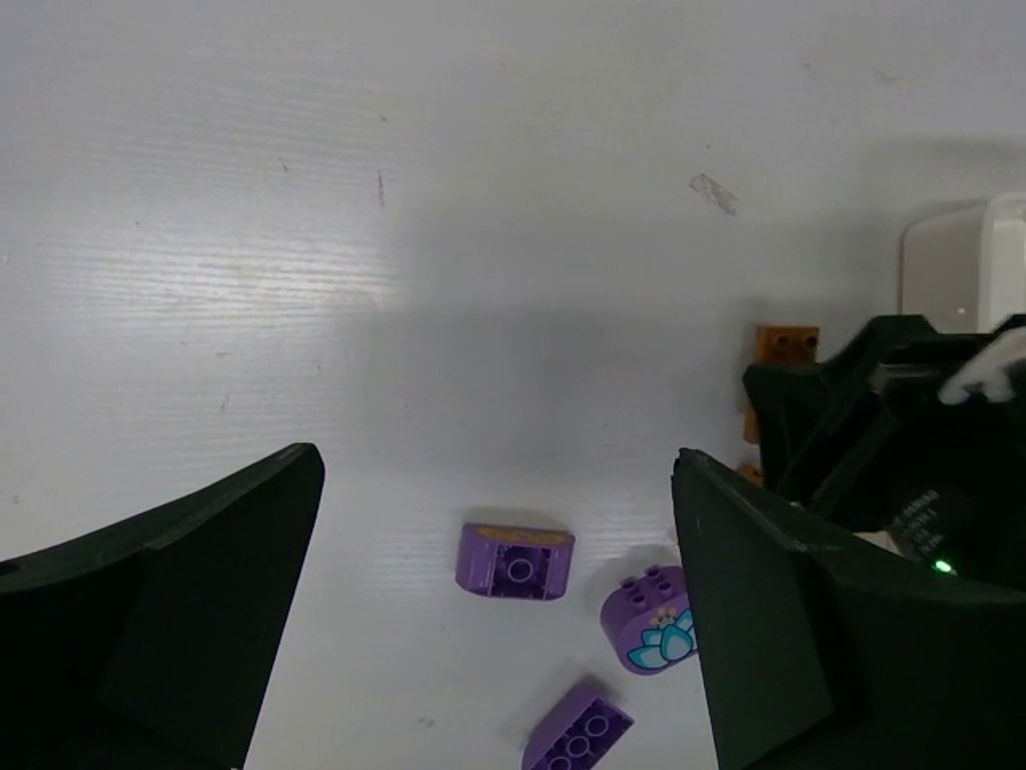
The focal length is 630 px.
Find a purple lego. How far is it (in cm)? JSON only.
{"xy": [515, 562], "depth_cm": 33.2}
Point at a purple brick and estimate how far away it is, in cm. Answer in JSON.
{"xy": [582, 729], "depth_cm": 35.7}
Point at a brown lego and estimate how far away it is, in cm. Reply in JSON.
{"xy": [778, 344], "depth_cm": 34.2}
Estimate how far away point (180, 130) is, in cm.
28.9
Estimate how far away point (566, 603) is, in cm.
36.3
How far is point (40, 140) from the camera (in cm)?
28.1
